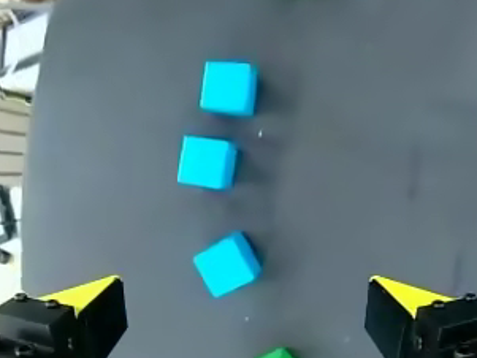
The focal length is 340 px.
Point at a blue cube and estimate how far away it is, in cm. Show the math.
Position in the image: (227, 266)
Edges: (216, 242), (240, 287)
Span in pixels = sqrt((240 - 216)^2 + (287 - 242)^2) = 51 px
Actual span ≈ 3.2 cm
Distance = focal length * actual span / span in pixels = 340 * 3.2 / 51 = 21.3 cm
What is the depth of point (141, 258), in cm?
24.1
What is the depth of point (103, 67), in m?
0.252
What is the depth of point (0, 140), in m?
0.482
